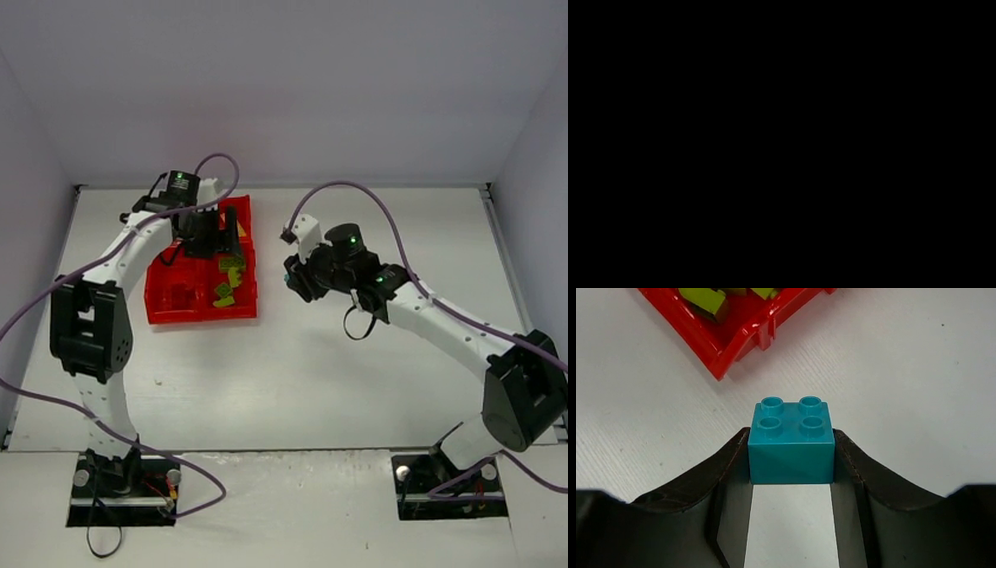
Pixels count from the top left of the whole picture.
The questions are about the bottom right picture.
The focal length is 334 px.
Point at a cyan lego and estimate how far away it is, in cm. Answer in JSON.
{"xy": [792, 436], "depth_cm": 12.2}
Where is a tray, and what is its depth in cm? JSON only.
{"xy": [722, 361], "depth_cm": 27.4}
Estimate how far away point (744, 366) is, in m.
0.321
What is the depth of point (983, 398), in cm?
32.6
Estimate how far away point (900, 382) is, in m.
0.325
